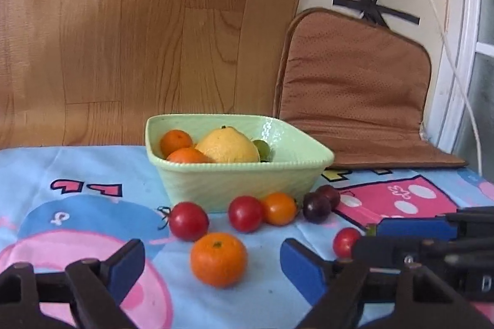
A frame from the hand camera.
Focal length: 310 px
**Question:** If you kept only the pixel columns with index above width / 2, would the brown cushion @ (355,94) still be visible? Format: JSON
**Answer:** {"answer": "yes"}

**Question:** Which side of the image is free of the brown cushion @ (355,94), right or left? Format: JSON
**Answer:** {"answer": "left"}

